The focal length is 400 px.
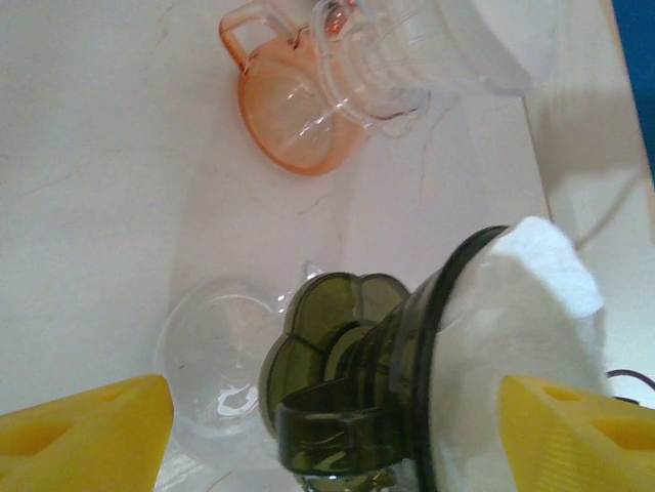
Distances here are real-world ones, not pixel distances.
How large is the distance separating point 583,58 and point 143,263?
675 mm

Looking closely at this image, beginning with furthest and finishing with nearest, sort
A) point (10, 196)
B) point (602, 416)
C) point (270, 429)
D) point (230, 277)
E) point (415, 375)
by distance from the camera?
point (230, 277), point (10, 196), point (270, 429), point (415, 375), point (602, 416)

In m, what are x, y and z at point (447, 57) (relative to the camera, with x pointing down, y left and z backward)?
(-0.083, -0.053, -0.177)

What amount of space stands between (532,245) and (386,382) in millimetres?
60

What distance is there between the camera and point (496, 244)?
113 millimetres

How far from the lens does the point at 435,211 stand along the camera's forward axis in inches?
16.70

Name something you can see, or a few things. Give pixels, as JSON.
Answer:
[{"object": "clear glass vessel", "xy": [215, 360]}, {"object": "dripper", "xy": [348, 378]}, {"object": "filter", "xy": [521, 319]}]

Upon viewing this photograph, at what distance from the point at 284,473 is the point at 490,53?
273 mm

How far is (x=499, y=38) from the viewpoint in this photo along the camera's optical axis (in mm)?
166

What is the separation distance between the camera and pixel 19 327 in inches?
7.48

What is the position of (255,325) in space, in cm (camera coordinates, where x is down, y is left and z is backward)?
(5.4, 4.9, -27.0)

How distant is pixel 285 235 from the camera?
296mm

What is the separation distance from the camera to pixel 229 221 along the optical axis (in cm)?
26.9

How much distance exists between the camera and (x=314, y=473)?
9.3 cm

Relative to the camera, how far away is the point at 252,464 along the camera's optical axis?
0.837 feet

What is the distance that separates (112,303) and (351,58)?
190mm

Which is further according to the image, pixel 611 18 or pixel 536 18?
pixel 611 18

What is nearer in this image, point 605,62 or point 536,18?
point 536,18
